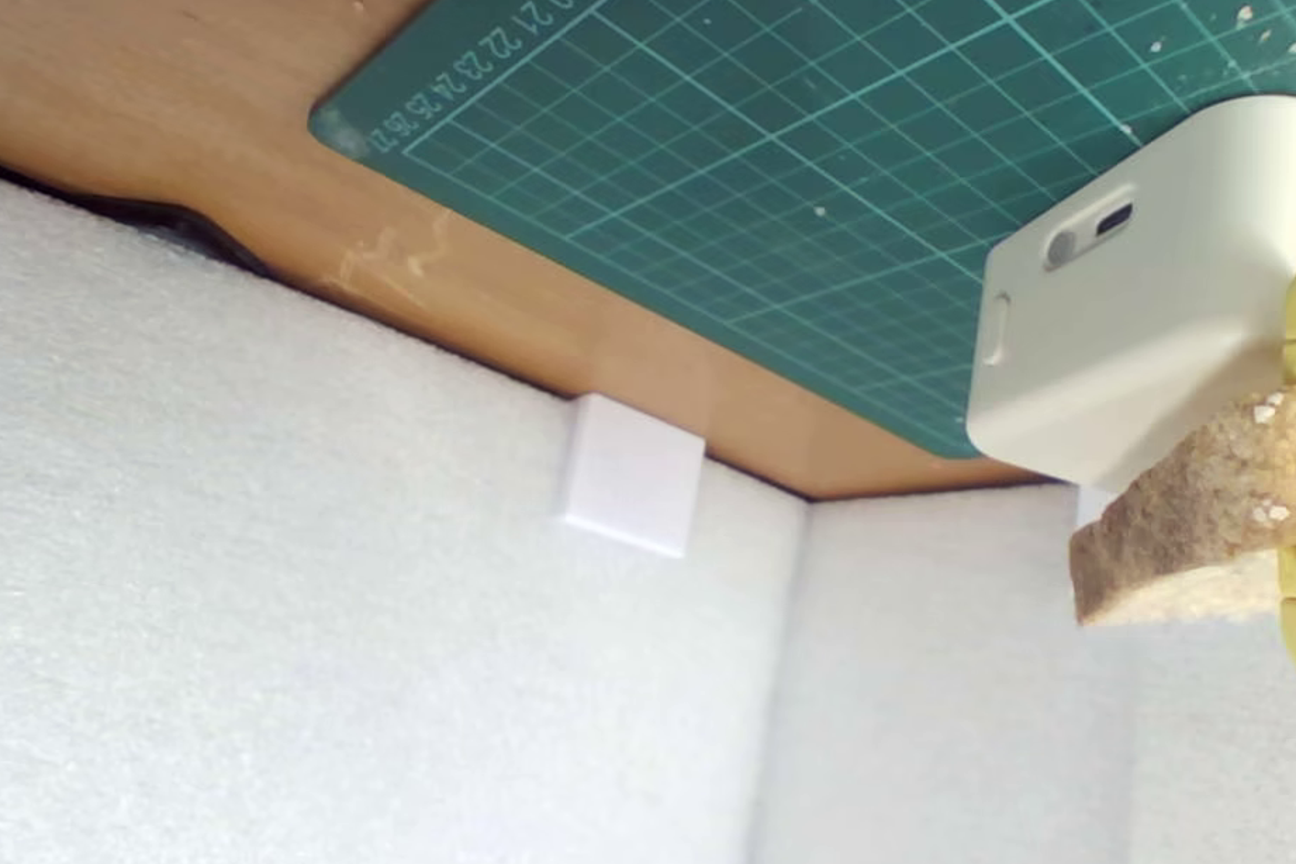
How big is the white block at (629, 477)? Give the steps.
Real size ≈ 6.7 cm
Opposite edges: (615, 538), (645, 415)
Apparent size = √((645 − 615)² + (538 − 415)²) = 127 px
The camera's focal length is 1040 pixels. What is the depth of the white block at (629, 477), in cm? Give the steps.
Depth = focal length × real size / apparent size = 1040 × 6.7 / 127 = 54.9 cm
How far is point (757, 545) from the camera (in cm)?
60.3
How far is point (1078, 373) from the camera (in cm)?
26.5
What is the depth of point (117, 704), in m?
0.39
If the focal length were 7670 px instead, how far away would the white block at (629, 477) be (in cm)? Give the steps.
Depth = focal length × real size / apparent size = 7670 × 6.7 / 127 = 404.6 cm
